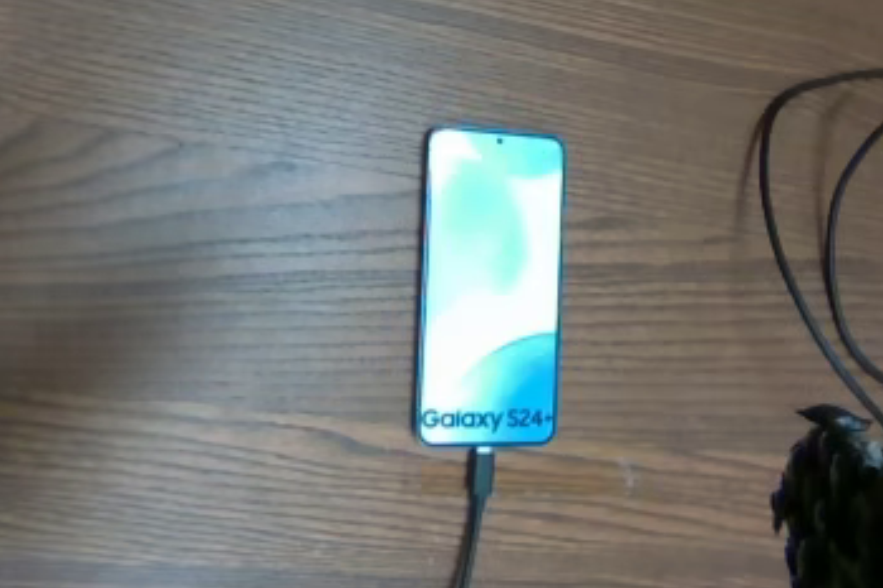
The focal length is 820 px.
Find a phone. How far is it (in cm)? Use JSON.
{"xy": [495, 170], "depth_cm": 41.5}
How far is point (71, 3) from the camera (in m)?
0.37
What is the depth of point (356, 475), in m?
0.40
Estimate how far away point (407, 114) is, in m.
0.41
